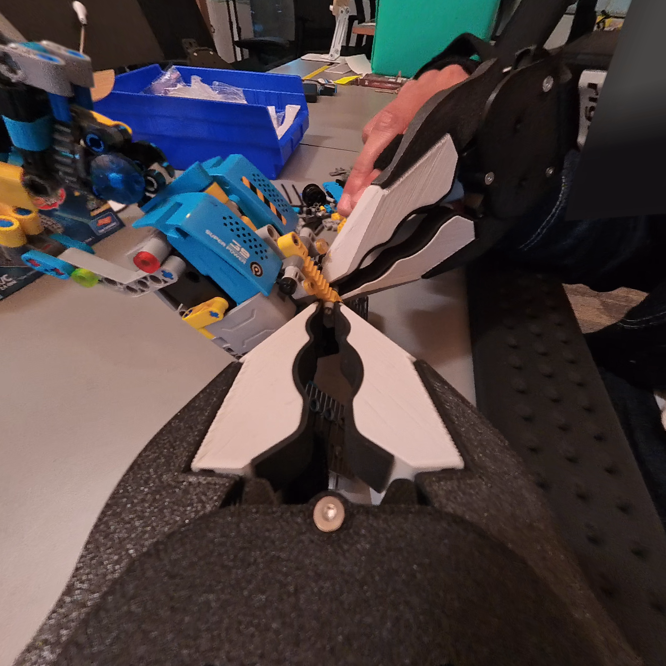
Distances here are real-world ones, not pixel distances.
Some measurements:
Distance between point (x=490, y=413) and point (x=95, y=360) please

I'd say 32.2 centimetres.

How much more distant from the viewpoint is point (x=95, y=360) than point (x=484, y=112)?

Approximately 10.7 centimetres.

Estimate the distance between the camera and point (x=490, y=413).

About 20.5 centimetres.

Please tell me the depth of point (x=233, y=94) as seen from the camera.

49.9 centimetres, roughly.

